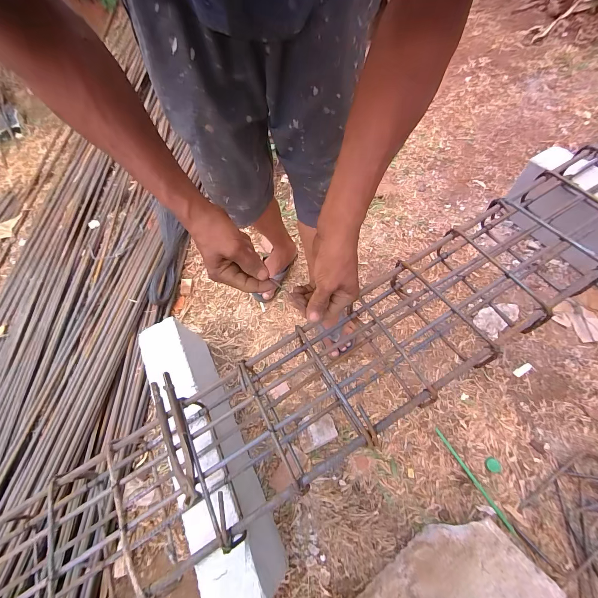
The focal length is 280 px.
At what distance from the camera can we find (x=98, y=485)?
1.784ft

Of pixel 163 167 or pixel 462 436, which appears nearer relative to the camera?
pixel 163 167

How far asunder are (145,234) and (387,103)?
0.990 metres

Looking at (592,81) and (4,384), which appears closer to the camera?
(4,384)

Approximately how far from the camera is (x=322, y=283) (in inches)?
13.14

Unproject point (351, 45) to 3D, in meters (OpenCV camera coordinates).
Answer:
(0.070, -0.341, 0.376)

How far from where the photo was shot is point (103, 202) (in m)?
1.156

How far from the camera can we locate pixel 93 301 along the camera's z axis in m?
0.931

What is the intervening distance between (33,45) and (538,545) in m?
1.046

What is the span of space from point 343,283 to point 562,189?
2.464ft

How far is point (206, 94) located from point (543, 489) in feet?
3.288

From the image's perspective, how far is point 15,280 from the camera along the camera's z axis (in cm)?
102.4

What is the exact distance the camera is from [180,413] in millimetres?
479

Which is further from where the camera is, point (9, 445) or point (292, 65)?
point (9, 445)

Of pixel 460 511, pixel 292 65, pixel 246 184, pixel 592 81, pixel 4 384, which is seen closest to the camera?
pixel 292 65

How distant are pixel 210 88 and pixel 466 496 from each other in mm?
918

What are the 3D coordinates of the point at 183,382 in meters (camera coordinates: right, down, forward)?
(-0.258, 0.187, 0.626)

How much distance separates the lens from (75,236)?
1.061m

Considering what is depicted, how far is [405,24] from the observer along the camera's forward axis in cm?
24.6

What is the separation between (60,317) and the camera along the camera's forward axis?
91.1 cm

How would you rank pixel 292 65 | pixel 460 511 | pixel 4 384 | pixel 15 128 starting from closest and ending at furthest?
1. pixel 292 65
2. pixel 460 511
3. pixel 4 384
4. pixel 15 128

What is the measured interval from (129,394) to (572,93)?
185.9cm

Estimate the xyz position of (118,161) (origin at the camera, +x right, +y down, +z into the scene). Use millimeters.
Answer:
(-184, -141, 286)
